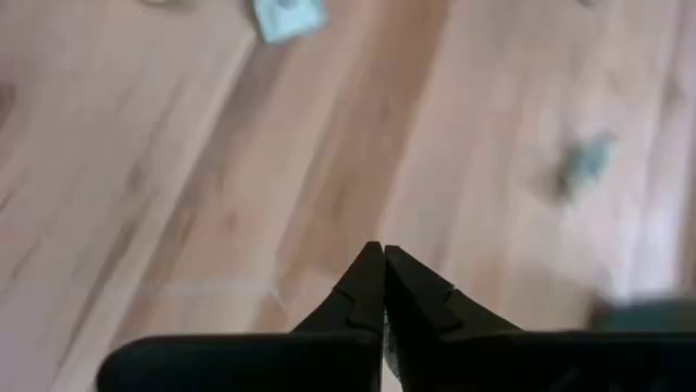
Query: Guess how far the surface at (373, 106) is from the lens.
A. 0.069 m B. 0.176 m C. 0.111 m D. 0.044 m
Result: B
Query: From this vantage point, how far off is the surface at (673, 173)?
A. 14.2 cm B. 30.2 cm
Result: B
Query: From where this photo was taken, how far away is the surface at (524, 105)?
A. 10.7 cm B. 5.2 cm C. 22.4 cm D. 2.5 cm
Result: C
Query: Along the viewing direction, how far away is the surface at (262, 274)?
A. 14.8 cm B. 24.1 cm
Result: A
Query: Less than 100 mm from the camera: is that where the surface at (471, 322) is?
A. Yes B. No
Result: A
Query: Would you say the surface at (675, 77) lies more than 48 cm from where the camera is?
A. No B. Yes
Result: A
